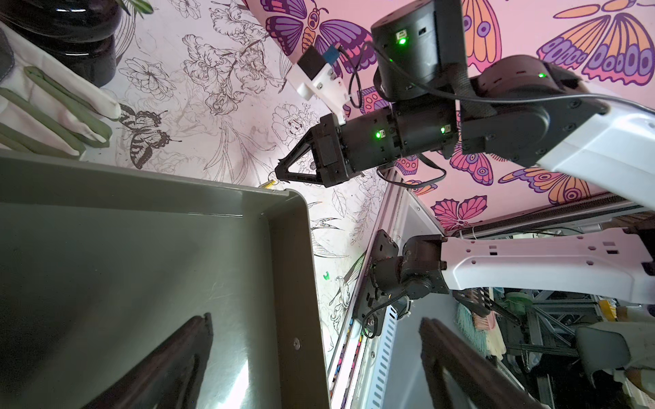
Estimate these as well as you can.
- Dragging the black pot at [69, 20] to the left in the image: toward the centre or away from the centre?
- Away from the centre
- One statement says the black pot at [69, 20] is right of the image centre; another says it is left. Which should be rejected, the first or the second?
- The first
